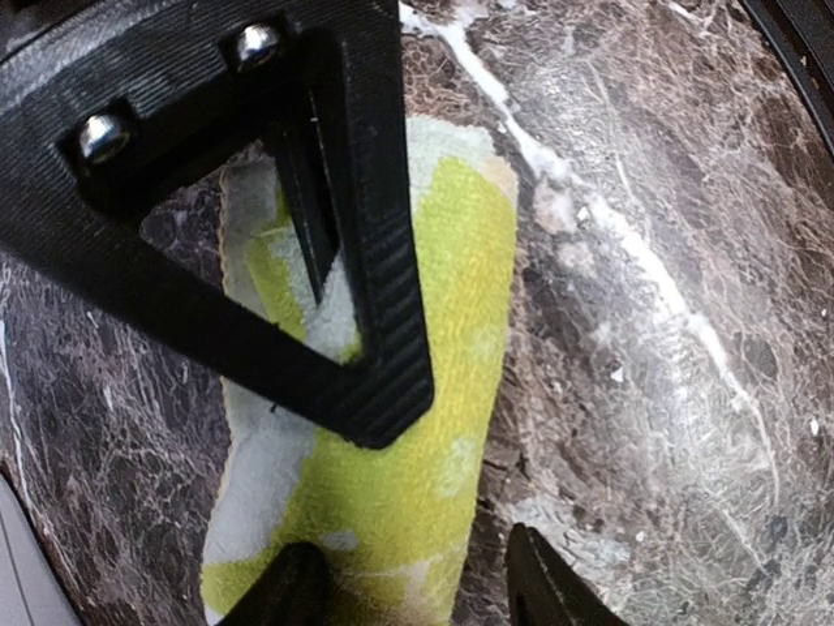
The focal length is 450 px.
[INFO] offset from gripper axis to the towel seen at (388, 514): Left: 1 cm, up: 2 cm.
